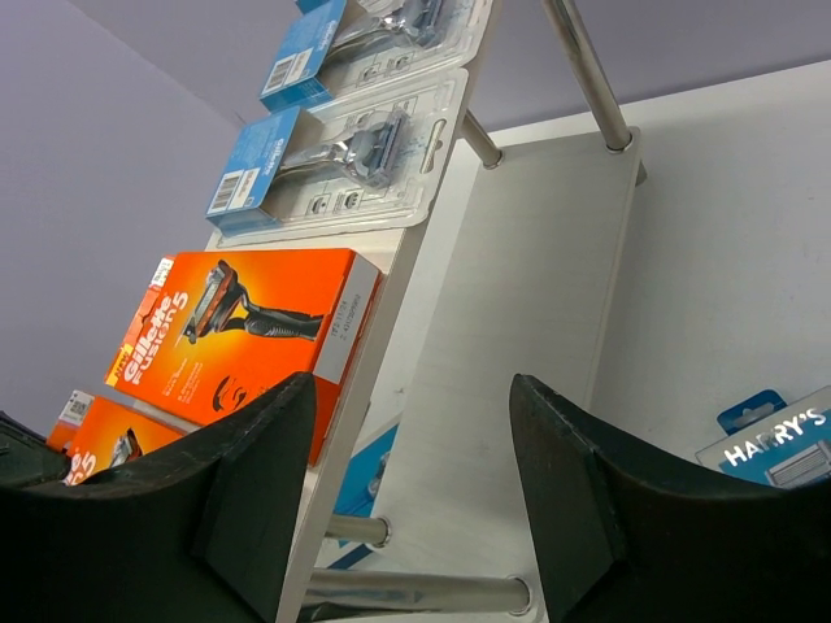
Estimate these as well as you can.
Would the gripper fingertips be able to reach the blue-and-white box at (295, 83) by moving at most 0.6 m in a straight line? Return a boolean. True
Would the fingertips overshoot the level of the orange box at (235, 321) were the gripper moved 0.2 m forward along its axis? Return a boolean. True
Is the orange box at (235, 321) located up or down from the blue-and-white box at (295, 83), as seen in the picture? Down.
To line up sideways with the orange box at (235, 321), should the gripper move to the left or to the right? Left.
